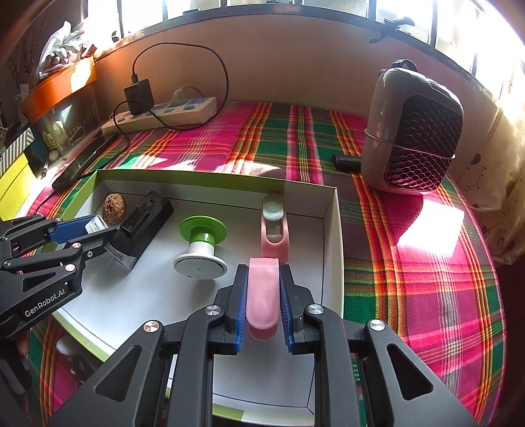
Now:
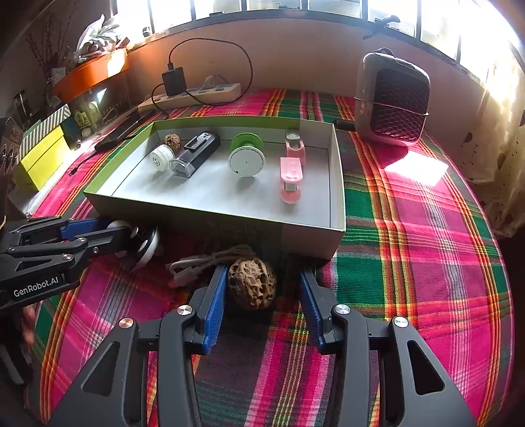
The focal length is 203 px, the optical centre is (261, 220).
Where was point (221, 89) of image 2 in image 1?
[191, 107]
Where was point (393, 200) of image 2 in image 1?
[404, 303]
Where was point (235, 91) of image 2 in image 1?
[207, 109]
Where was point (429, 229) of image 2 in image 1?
[438, 335]
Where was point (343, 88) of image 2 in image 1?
[342, 102]
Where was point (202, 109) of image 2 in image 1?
[166, 135]
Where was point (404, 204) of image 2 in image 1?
[416, 303]
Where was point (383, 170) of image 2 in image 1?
[395, 247]
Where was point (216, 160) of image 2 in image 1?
[167, 239]
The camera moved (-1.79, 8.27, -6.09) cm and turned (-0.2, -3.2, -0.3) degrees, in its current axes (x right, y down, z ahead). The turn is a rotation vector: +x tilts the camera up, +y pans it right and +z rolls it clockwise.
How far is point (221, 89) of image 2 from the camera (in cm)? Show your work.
Same point in image 1: (191, 107)
Lens distortion: too large to triangulate
Estimated depth ≈ 34.8 cm
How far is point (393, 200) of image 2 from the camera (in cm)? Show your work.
Same point in image 1: (404, 303)
Lens distortion: too large to triangulate
Estimated depth ≈ 17.1 cm
